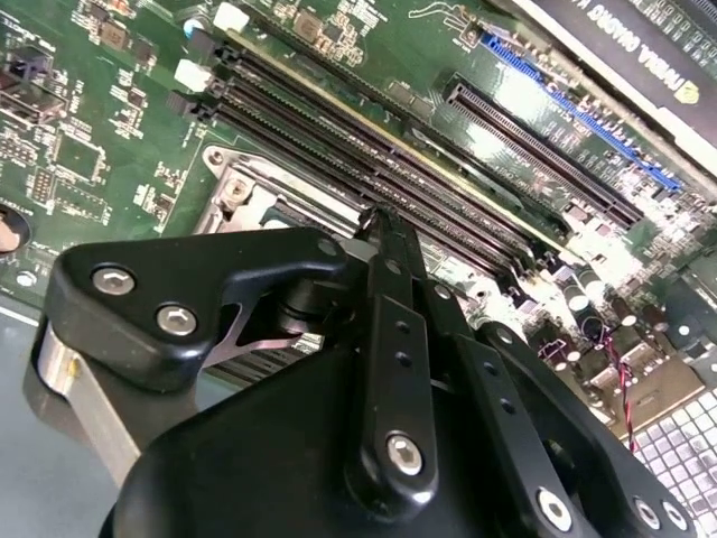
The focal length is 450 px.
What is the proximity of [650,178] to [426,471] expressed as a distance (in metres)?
0.159

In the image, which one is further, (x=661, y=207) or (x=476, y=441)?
(x=661, y=207)

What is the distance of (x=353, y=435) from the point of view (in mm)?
68

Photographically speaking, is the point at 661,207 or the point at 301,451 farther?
the point at 661,207

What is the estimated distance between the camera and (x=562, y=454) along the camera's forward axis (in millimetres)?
96

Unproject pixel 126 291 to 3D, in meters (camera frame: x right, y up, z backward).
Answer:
(-0.038, -0.004, -0.073)

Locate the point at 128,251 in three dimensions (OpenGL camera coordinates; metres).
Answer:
(-0.042, 0.003, -0.081)

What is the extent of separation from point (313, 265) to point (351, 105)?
51 millimetres

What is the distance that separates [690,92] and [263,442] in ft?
0.329

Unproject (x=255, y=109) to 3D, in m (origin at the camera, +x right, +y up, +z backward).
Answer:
(-0.036, 0.055, -0.156)

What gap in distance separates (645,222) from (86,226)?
233 millimetres

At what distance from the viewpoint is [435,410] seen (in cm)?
8.7

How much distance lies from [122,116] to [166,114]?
16 mm

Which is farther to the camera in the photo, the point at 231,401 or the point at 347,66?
the point at 347,66

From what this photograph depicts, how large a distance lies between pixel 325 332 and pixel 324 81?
7.5 cm

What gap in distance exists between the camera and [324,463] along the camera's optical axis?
0.217 feet

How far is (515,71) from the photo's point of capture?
148 millimetres

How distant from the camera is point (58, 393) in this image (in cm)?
8.0

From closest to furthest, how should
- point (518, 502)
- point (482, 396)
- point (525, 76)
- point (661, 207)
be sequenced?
1. point (518, 502)
2. point (482, 396)
3. point (525, 76)
4. point (661, 207)

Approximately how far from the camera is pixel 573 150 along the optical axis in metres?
0.163

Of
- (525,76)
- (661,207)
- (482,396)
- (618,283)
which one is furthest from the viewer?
(618,283)

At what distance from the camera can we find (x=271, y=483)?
6.0 cm

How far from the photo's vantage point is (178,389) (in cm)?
7.4
